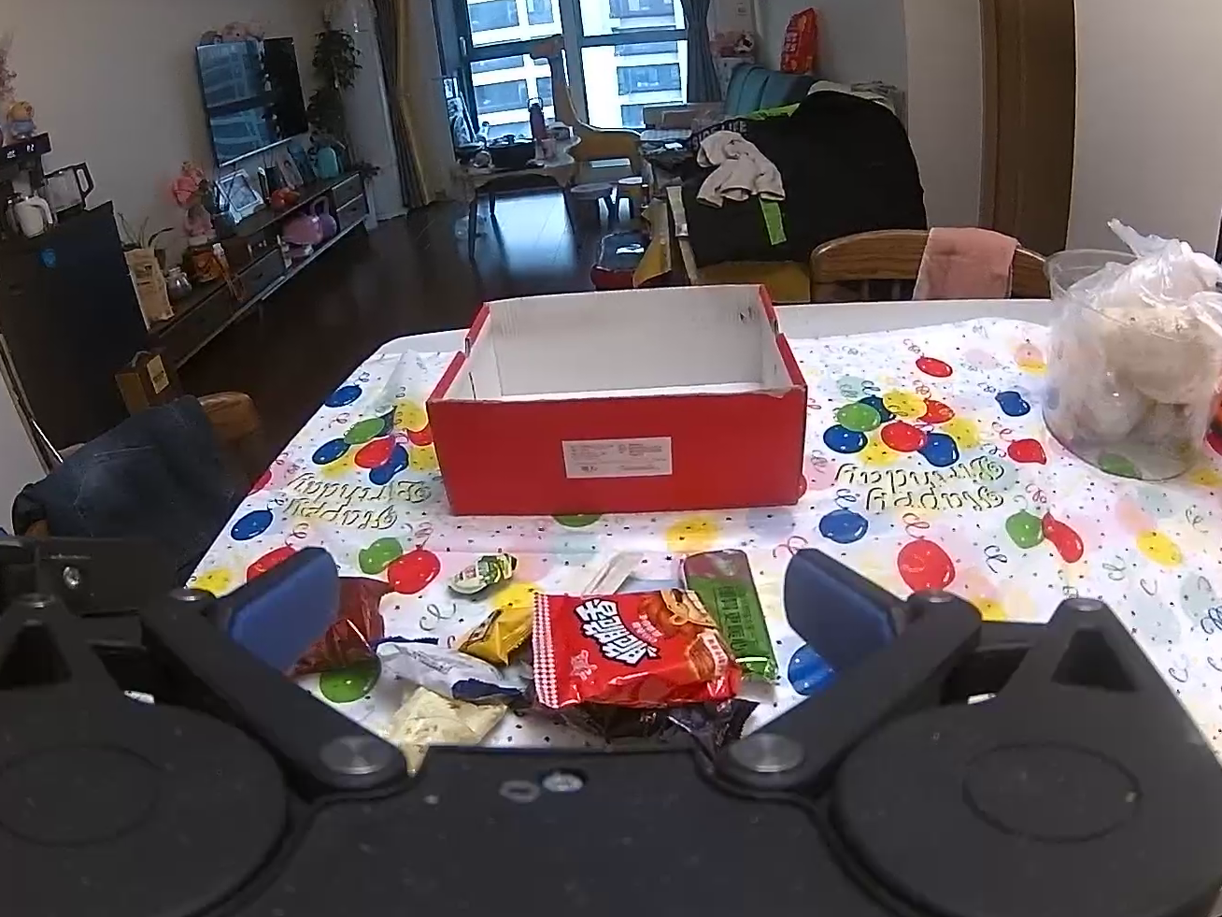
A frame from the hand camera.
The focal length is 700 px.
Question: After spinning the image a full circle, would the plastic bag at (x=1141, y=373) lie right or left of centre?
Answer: right

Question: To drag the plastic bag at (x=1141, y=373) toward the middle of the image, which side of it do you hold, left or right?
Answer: left

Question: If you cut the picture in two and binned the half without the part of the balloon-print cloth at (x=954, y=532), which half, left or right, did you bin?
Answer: left

